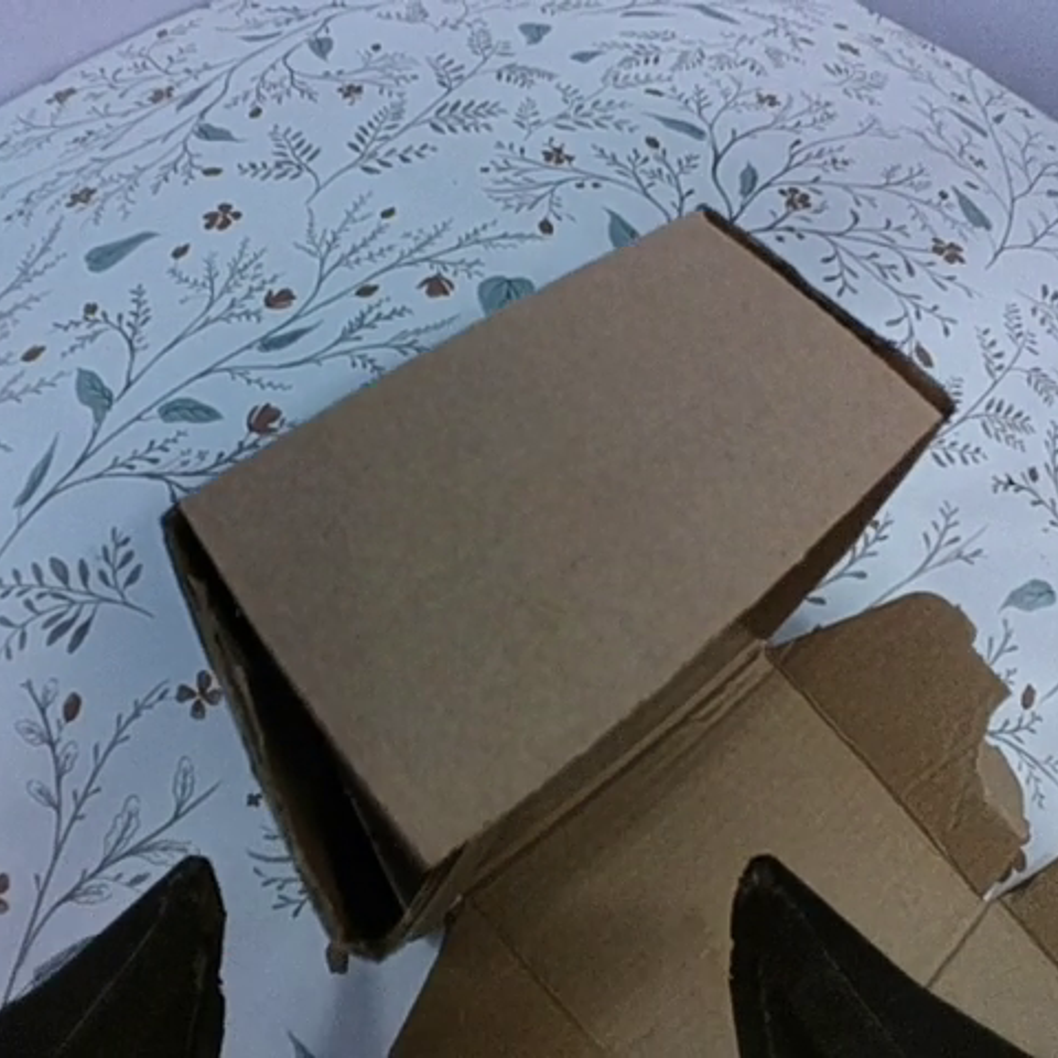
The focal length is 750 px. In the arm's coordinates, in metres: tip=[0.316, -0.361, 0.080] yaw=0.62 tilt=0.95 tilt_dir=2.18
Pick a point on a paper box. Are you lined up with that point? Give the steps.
Paper box: at (549, 530)
Where the gripper would land if lowered vertically: (474, 907)
Gap right in the picture ≈ 0.008 m
Gap up in the picture ≈ 0.046 m
Picture right, in the arm's axes = (cos(yaw), sin(yaw)) = (cos(0.62), sin(0.62)) = (0.814, 0.581)
Picture up, in the arm's axes = (-sin(yaw), cos(yaw)) = (-0.581, 0.814)
Move = gap right * picture right + gap up * picture up = 0.008 * (0.814, 0.581) + 0.046 * (-0.581, 0.814) = (-0.020, 0.042) m
Goal = tip + move = (0.316, -0.361) + (-0.020, 0.042) = (0.296, -0.319) m
Distance to move = sqrt((-0.020)^2 + 0.042^2) = 0.047 m
Lined up (within 0.02 m)? 0.047 >= 0.02, so no
